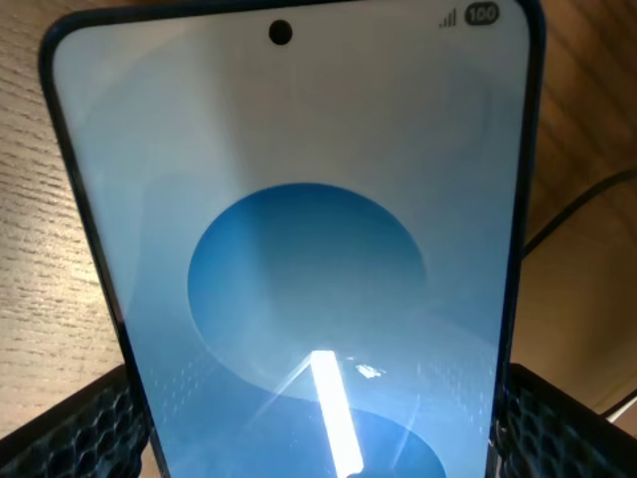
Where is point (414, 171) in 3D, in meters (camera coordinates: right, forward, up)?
(0.016, 0.071, 0.011)

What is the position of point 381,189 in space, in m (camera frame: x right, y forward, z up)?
(0.010, 0.072, 0.008)

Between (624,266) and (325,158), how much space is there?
0.314 metres

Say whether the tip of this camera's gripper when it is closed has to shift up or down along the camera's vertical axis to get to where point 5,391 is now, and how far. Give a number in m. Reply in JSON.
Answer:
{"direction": "down", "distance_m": 0.033}

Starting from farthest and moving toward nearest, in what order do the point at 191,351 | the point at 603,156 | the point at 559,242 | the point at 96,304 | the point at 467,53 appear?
1. the point at 559,242
2. the point at 603,156
3. the point at 96,304
4. the point at 191,351
5. the point at 467,53

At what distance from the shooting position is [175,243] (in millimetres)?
76

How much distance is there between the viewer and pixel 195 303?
0.080m

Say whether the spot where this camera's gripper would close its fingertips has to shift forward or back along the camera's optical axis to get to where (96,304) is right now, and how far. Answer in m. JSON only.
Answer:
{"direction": "forward", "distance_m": 0.079}

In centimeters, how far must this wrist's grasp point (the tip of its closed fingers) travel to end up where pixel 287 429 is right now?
0.9

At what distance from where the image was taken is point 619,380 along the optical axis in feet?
1.430

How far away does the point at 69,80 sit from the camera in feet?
0.219

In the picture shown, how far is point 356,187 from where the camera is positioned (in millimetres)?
72

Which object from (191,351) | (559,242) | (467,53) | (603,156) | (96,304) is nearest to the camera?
(467,53)

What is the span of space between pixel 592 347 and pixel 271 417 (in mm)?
369

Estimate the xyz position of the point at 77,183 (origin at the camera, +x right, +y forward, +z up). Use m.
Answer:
(-0.041, 0.073, 0.009)

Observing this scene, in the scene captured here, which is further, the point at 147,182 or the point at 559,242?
the point at 559,242

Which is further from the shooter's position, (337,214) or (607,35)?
(607,35)

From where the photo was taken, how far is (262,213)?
0.242 feet

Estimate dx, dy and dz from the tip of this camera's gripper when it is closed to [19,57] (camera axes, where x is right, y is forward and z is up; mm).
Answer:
(-81, 23, 84)

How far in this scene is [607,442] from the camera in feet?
0.208

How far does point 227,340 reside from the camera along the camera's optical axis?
0.083 metres

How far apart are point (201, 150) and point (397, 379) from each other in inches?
2.23

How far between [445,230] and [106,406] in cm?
7.1

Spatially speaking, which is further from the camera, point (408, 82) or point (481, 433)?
point (481, 433)

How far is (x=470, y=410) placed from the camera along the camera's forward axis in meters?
0.088

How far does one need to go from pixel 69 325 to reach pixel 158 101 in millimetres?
145

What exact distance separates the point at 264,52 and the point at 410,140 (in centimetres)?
2.6
